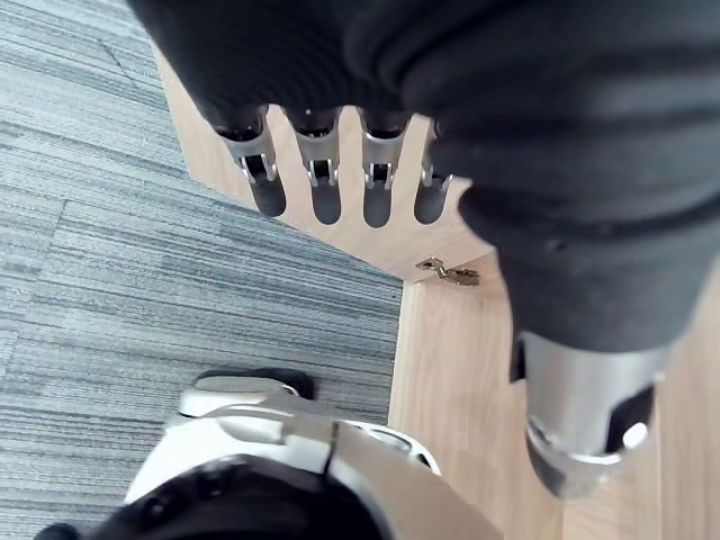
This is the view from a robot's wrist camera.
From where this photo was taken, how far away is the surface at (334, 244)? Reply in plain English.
The estimated depth of the surface at (334, 244) from the camera is 0.613 metres.
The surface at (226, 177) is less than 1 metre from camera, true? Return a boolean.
true
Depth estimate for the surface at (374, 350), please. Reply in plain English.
The distance from the camera to the surface at (374, 350) is 0.671 metres.
